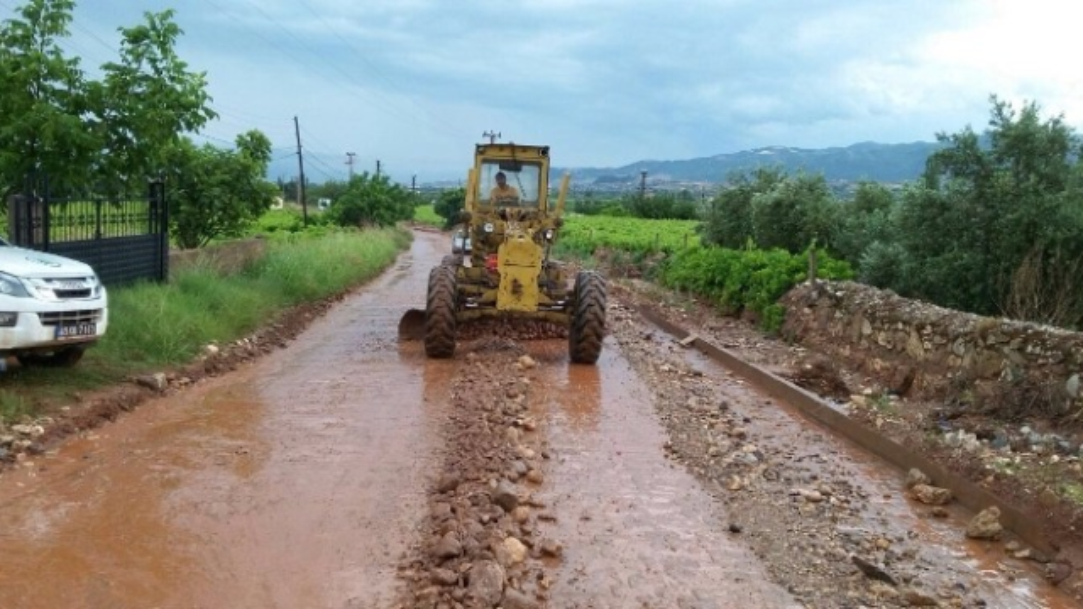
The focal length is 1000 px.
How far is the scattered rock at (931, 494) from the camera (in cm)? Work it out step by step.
Edge pixels: (910, 490), (951, 499)
True size ≈ 30.9 cm
Apparent size = √((951 − 910)² + (499 − 490)²) = 42 px
Distance = focal length × true size ÷ apparent size = 1000 × 30.9 ÷ 42 = 735.7 cm
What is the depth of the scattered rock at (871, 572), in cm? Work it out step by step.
Edge pixels: (851, 558), (897, 584)
True size ≈ 30.6 cm
Apparent size = √((897 − 851)² + (584 − 558)²) = 53 px
Distance = focal length × true size ÷ apparent size = 1000 × 30.6 ÷ 53 = 577.4 cm
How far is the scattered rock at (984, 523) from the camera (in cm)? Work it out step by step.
Edge pixels: (965, 528), (1003, 527)
True size ≈ 25.3 cm
Apparent size = √((1003 − 965)² + (528 − 527)²) = 38 px
Distance = focal length × true size ÷ apparent size = 1000 × 25.3 ÷ 38 = 665.8 cm
